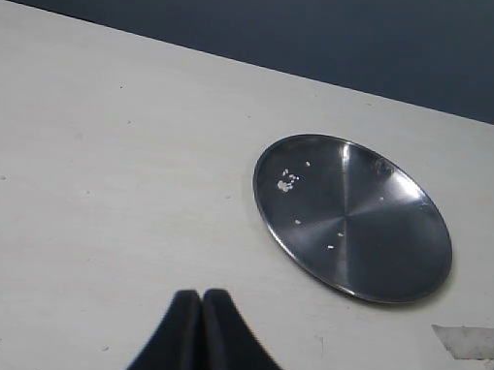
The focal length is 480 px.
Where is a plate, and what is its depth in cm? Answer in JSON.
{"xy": [352, 218], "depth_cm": 45.7}
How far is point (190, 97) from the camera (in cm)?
51.7
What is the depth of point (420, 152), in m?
0.572
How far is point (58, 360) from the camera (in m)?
0.306
